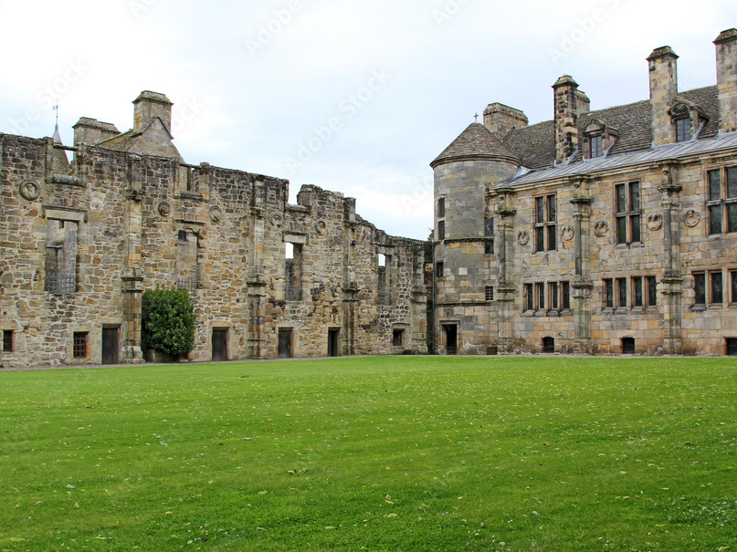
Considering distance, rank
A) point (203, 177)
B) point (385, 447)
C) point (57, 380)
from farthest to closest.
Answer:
point (203, 177) → point (57, 380) → point (385, 447)

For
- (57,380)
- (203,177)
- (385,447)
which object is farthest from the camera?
(203,177)

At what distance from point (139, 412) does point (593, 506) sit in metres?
7.89

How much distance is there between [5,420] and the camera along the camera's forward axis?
11401 mm

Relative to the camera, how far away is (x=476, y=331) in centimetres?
4017

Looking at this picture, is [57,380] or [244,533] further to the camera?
[57,380]

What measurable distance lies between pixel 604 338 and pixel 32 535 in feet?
103

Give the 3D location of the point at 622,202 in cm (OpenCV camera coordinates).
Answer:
(1121, -327, 3473)

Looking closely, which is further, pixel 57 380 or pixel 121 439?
pixel 57 380

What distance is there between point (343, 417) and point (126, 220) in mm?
22891

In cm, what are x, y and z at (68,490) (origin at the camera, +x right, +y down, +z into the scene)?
(-273, 195, 729)

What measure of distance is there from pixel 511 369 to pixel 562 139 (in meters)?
20.0

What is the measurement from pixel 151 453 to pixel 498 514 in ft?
14.0

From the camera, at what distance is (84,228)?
3109 centimetres

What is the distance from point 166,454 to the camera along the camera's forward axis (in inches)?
350

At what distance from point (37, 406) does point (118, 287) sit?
63.2 ft

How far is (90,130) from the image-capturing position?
4284 centimetres

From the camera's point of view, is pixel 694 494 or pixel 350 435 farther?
pixel 350 435

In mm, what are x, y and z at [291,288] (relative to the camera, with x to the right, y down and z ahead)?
(-3645, 608, 37900)

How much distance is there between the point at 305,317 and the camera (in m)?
37.8

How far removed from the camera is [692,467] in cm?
786

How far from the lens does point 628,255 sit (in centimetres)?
3419

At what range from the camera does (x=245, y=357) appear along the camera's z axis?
35.6m
